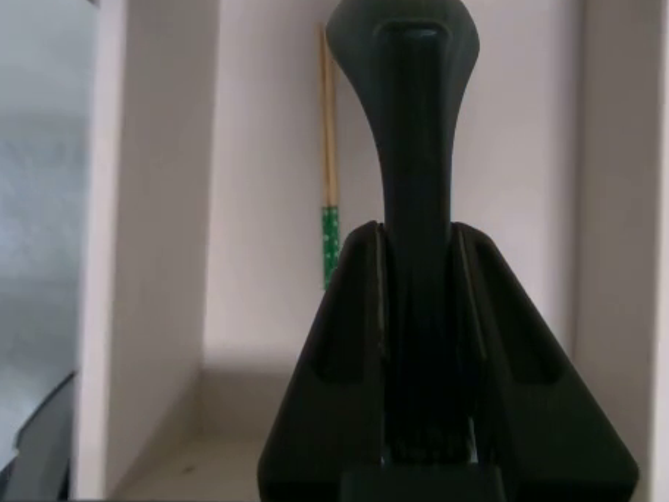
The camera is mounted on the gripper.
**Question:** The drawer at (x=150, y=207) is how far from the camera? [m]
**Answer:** 0.326 m

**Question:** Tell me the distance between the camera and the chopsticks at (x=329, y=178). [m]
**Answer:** 0.410 m

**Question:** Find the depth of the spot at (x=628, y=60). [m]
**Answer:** 0.296 m

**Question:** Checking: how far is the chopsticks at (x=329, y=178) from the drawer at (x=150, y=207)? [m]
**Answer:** 0.147 m

